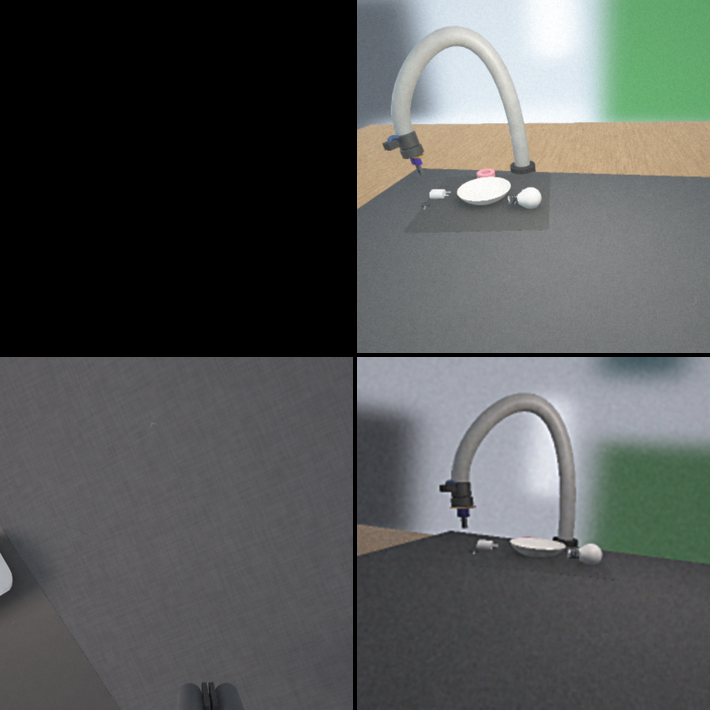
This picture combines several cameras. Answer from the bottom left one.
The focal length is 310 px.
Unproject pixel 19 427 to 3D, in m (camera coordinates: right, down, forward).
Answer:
(-0.079, -0.053, 0.156)

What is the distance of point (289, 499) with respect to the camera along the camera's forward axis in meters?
0.140

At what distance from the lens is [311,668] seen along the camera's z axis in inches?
5.68

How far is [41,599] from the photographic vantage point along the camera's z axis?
161mm

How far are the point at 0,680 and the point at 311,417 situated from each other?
207 mm

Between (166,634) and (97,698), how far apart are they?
52 mm

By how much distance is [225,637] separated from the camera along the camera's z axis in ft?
0.489

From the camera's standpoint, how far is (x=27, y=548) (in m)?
0.160

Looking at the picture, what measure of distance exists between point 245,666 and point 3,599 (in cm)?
13.0

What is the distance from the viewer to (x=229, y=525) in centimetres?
14.5

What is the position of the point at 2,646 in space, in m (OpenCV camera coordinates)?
(-0.094, 0.061, 0.167)

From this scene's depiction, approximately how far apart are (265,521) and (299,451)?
1.36 inches

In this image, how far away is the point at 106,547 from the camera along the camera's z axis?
0.506ft

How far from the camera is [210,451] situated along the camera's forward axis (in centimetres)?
14.3

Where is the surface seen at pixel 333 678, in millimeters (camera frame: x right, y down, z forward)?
(74, 69, 143)

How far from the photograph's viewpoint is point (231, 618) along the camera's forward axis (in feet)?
0.485
